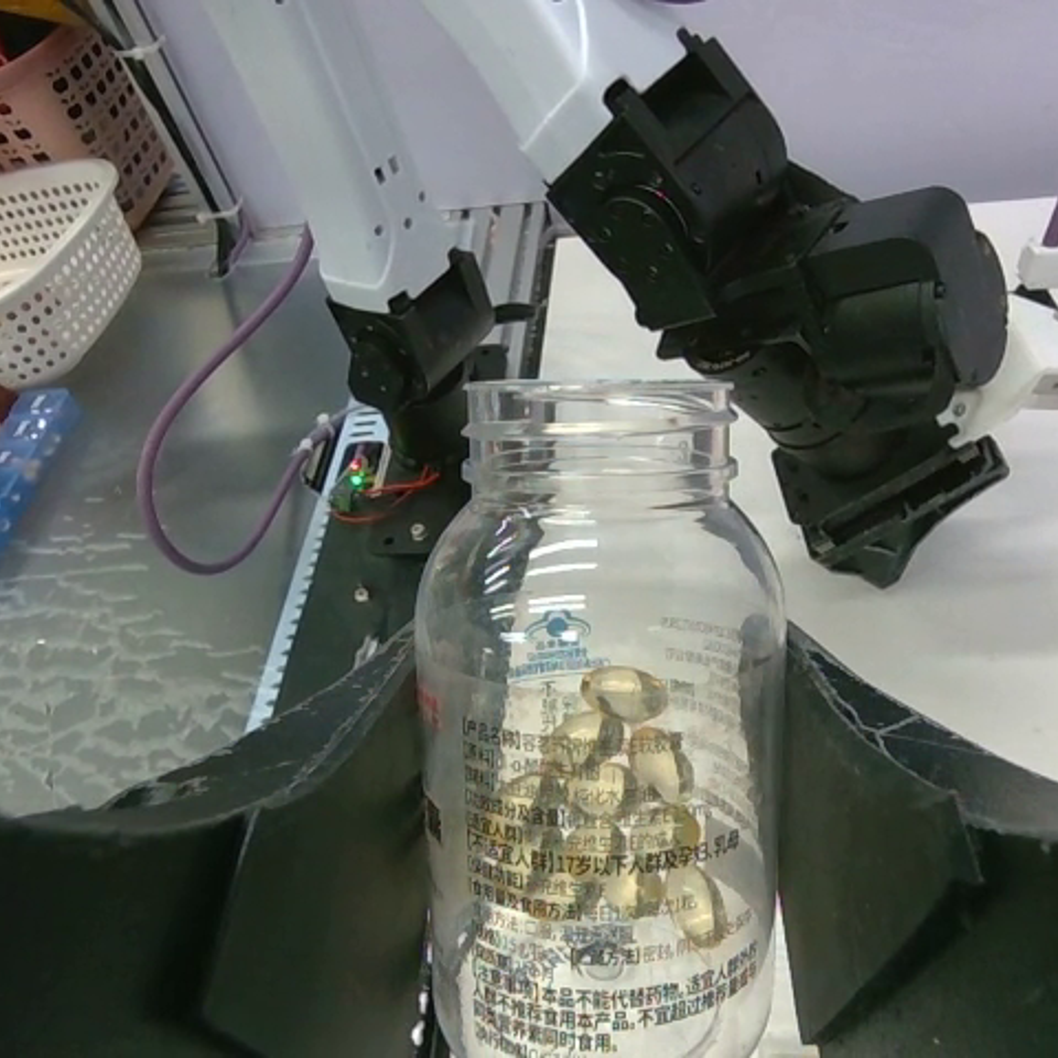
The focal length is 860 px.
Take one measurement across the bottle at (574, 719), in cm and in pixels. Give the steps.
Actual span ≈ 4.6 cm
Endpoints: (424, 719), (781, 719)
Span in the image = 781 − 424 = 357 px
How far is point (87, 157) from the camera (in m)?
0.77
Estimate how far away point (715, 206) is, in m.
0.30
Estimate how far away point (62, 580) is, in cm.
56.3
